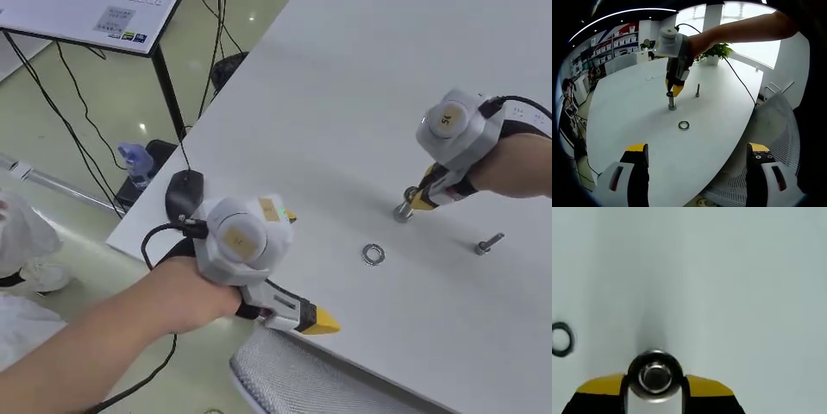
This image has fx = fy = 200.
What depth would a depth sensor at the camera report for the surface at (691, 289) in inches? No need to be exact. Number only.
8
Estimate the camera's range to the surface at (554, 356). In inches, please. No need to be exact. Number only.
6
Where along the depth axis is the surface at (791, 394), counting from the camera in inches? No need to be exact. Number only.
8
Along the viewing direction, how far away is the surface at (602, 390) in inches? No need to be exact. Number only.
3
